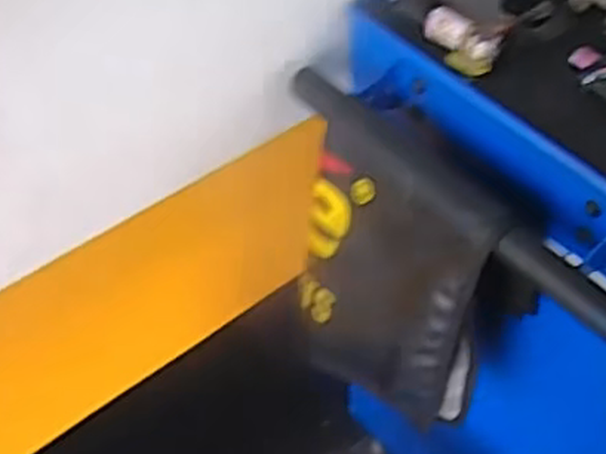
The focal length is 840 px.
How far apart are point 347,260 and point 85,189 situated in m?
0.269

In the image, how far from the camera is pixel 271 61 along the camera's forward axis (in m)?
0.916

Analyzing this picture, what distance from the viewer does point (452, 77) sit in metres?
0.825

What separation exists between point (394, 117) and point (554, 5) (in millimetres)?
194

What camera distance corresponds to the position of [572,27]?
2.809 ft

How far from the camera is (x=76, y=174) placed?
2.766 feet

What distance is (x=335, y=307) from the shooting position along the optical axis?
926 millimetres

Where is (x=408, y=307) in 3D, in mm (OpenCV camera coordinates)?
(108, 83, 843)

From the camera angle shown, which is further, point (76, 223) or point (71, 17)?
point (76, 223)

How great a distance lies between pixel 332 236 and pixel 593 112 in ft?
0.943

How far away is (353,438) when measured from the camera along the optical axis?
1543mm

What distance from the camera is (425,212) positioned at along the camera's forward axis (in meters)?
0.774

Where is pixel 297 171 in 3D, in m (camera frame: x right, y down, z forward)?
(-0.005, -0.067, 1.075)

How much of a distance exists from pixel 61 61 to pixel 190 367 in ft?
3.875

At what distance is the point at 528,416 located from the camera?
1.141 meters

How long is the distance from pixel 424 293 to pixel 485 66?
0.229m

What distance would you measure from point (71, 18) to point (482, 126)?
0.378 m

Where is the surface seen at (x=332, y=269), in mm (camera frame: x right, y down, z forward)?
(34, 47, 912)

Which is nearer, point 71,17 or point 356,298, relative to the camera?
point 71,17

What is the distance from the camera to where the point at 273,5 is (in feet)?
2.946
